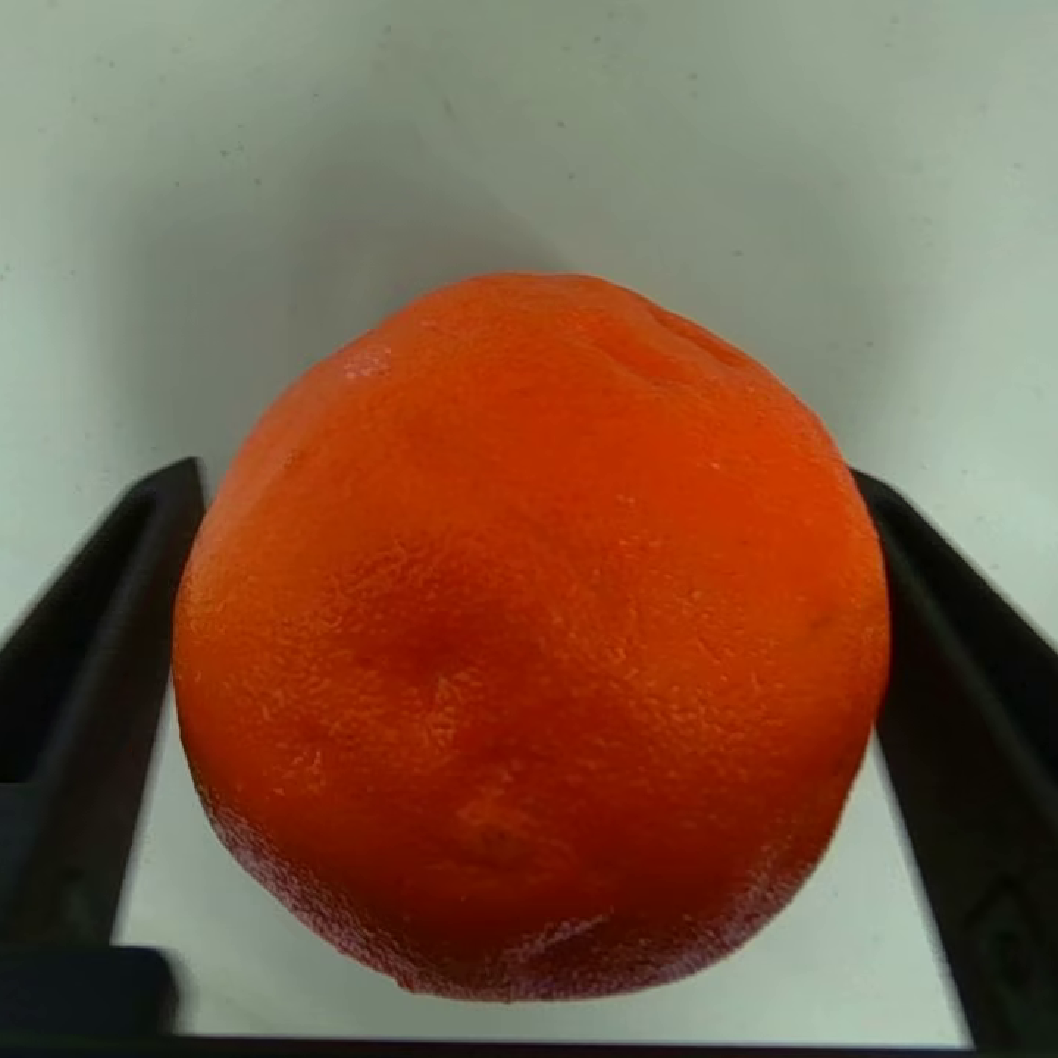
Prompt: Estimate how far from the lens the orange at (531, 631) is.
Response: approx. 6.7 cm

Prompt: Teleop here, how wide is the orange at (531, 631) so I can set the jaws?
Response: approx. 5.8 cm

